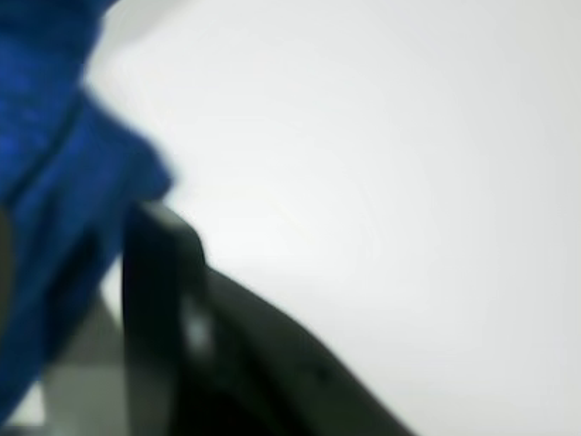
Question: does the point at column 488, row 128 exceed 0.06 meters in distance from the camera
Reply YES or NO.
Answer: YES

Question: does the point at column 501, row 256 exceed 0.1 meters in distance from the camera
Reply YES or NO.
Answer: YES

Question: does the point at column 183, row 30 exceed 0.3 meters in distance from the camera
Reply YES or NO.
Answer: NO

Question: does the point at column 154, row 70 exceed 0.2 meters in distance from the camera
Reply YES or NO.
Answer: NO

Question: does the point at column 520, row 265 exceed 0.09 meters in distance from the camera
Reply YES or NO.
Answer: YES

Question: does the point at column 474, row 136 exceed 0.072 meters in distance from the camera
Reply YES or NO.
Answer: YES

